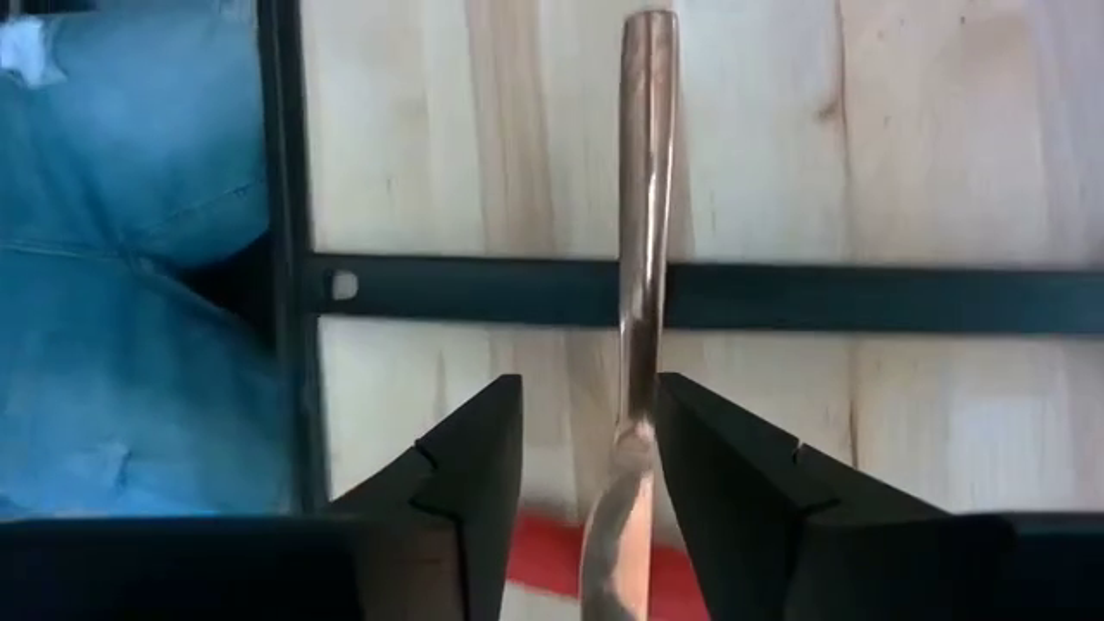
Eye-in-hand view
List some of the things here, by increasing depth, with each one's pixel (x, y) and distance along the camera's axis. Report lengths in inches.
- black metal frame: [849, 299]; 6.1 in
- red object: [545, 552]; 7.1 in

